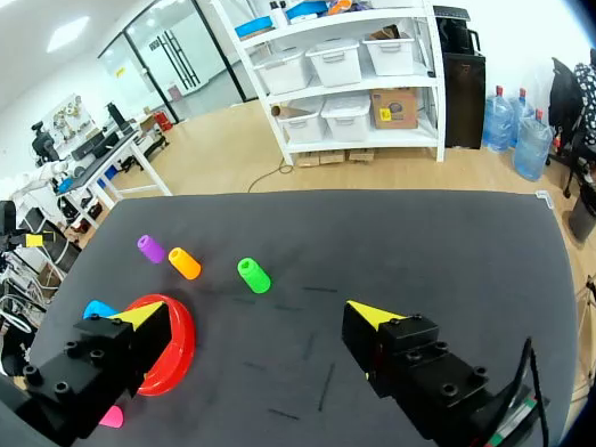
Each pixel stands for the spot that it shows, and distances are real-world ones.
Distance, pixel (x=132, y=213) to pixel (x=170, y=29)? About 354.3 centimetres apart.
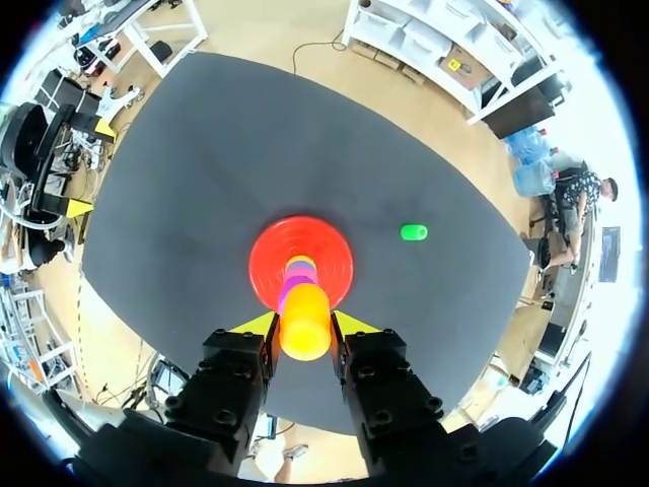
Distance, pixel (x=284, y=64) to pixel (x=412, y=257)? About 145.3 centimetres apart.
